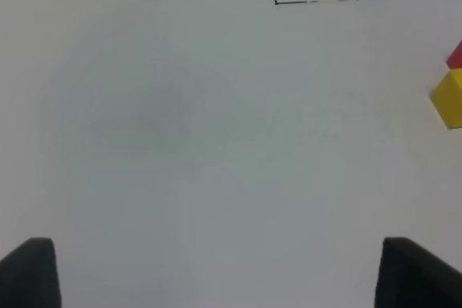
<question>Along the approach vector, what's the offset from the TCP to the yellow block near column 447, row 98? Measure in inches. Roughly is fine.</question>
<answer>12 inches.</answer>
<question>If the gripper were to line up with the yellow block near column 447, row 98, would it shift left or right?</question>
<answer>Right.</answer>
